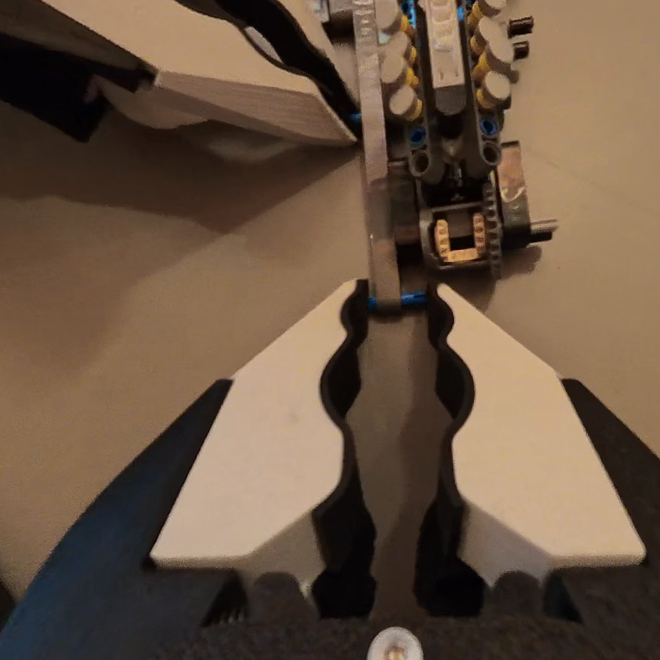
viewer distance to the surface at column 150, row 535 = 7.1 centimetres
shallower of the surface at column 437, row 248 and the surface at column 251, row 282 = the surface at column 437, row 248
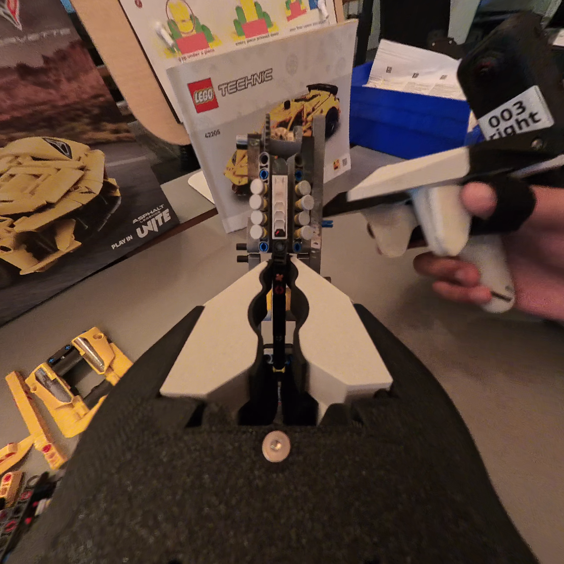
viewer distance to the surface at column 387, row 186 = 13.3 centimetres
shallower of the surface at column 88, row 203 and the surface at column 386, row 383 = the surface at column 386, row 383
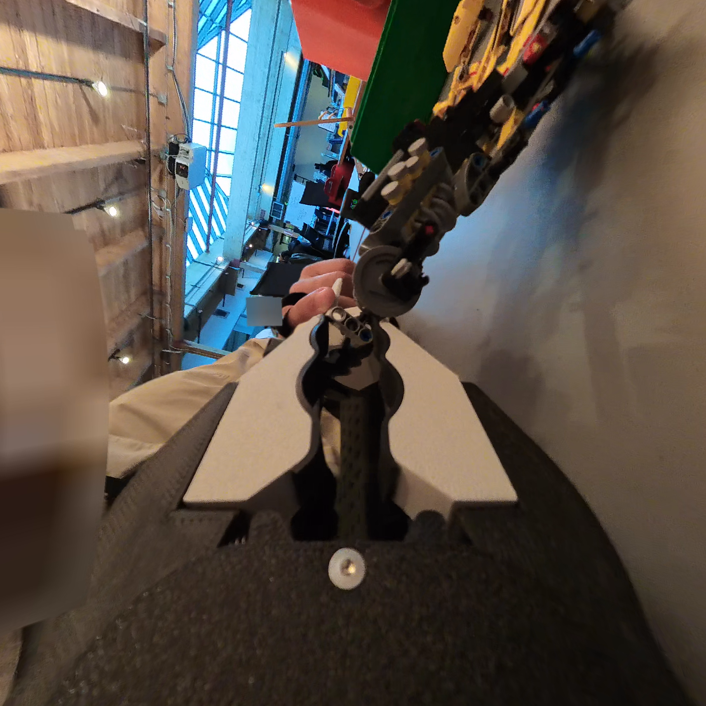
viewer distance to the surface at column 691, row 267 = 10.6 centimetres
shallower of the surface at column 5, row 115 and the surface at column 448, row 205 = the surface at column 448, row 205
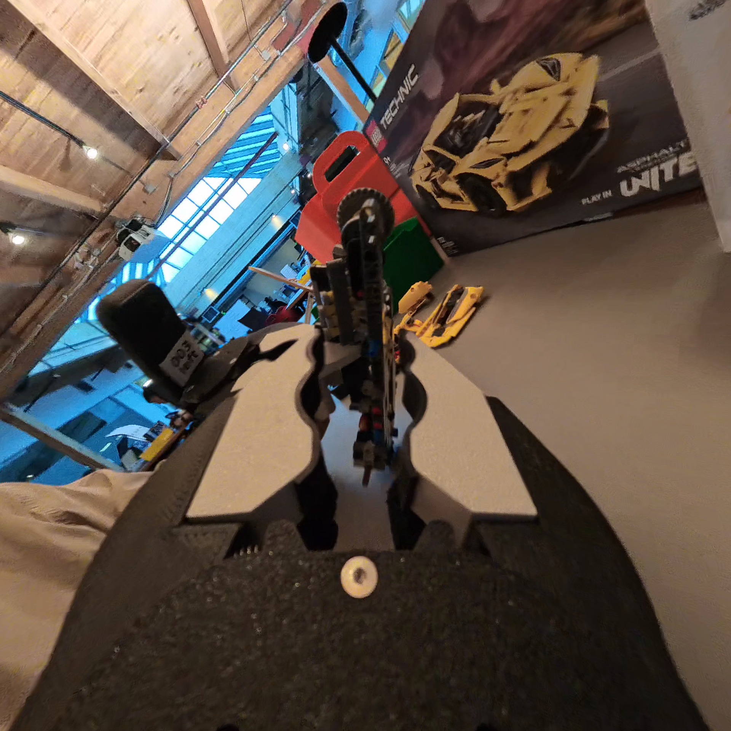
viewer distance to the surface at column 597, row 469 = 16.4 centimetres
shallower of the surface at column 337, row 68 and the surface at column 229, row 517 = the surface at column 229, row 517
